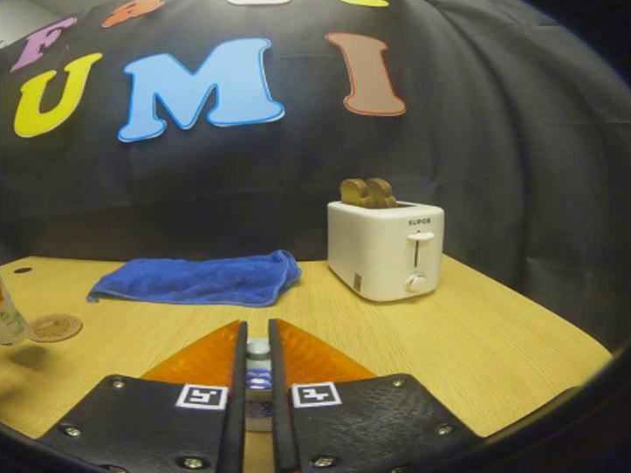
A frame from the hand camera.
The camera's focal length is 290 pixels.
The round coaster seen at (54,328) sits 22.4 centimetres from the camera.
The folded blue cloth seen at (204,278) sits 40.7 centimetres from the camera.
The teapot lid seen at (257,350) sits 11.8 centimetres from the camera.
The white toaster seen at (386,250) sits 35.3 centimetres from the camera.
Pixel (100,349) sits 22.0 centimetres from the camera.
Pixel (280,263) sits 46.1 centimetres from the camera.
